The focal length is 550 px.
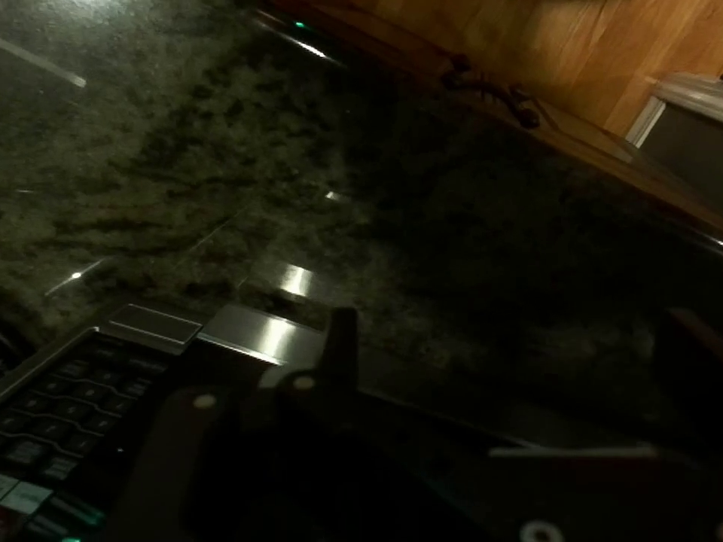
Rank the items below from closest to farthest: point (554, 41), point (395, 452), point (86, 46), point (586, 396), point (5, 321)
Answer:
point (395, 452), point (86, 46), point (586, 396), point (5, 321), point (554, 41)

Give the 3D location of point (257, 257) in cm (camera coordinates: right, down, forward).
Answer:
(-8.3, -1.1, 45.0)

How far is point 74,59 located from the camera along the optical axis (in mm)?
413

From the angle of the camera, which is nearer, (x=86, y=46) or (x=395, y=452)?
(x=395, y=452)

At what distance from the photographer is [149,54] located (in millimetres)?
401

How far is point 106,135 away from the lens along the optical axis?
433mm

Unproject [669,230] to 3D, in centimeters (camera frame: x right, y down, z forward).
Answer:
(22.0, -2.9, 38.0)

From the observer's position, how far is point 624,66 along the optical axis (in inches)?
47.43

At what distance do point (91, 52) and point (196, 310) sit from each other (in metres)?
0.209

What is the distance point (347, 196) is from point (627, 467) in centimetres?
34.1

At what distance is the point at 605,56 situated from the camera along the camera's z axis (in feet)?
3.947

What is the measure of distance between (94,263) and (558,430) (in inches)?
16.11

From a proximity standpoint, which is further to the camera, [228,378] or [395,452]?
[228,378]

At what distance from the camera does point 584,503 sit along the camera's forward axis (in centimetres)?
8.2

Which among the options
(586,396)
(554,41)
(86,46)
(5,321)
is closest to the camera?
(86,46)

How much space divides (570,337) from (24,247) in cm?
45.9

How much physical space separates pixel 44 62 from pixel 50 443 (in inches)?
10.74

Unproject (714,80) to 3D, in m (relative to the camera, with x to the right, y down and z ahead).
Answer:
(0.724, -0.392, 1.089)

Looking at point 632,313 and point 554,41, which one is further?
point 554,41

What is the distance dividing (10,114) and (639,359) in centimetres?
52.2

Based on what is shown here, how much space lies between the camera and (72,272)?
49.0cm

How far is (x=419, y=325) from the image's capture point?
44.8cm

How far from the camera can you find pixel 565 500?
8.3 cm
